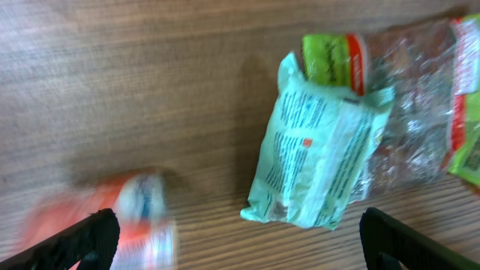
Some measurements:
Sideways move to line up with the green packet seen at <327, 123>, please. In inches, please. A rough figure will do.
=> Maybe 2 in right.
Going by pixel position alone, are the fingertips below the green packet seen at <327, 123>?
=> Yes.
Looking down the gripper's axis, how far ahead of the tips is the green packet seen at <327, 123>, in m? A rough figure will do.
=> Close to 0.06 m.
